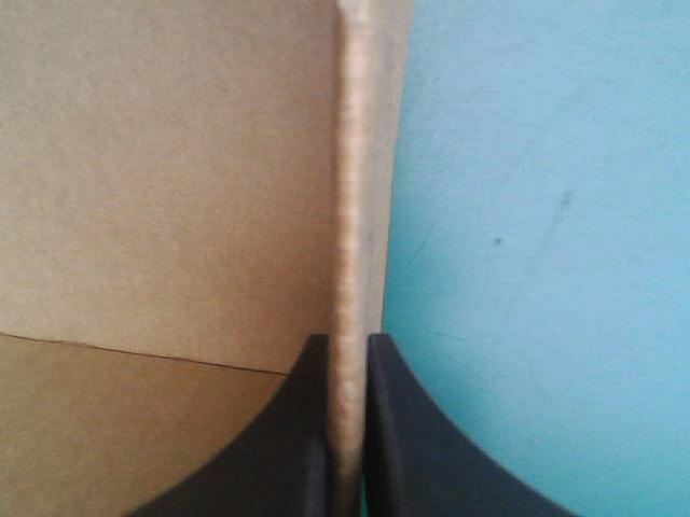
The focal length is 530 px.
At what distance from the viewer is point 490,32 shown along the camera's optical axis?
255 millimetres

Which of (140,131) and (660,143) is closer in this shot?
(140,131)

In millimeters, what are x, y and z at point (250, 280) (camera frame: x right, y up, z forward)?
(-31, -16, 177)

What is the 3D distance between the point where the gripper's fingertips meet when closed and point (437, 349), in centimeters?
15.9

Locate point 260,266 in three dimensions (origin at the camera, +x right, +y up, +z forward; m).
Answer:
(-0.028, -0.011, 0.176)

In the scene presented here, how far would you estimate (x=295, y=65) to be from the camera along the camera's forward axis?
0.156m

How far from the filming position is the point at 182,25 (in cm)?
15.7

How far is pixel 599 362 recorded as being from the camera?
268 mm

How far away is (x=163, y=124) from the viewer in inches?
6.53

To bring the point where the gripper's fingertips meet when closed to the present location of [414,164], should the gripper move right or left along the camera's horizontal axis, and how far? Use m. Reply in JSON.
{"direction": "right", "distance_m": 0.034}

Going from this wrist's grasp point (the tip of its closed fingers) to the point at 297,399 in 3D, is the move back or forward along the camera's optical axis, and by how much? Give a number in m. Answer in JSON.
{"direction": "back", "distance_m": 0.033}

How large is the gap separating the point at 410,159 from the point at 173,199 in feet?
0.426

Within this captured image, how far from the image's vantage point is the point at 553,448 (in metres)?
0.273

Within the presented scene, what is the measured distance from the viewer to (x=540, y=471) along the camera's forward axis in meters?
0.274

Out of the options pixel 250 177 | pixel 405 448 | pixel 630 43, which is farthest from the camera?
pixel 630 43

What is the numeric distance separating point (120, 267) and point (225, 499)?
0.137m

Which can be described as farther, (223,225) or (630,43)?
(630,43)

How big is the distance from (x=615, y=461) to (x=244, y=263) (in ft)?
0.727

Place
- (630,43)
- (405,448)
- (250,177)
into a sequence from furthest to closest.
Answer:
(630,43)
(250,177)
(405,448)

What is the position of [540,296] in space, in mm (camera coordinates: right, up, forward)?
(98, -32, 267)

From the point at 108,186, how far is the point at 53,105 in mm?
30

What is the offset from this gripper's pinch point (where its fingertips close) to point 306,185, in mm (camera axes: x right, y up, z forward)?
(-13, 47, 43)

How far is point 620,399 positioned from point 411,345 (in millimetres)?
107

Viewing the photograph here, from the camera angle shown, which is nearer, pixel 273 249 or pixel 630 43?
pixel 273 249

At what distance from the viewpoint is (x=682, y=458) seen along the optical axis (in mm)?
270

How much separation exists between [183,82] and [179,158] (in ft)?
0.077

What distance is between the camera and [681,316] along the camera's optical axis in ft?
0.865
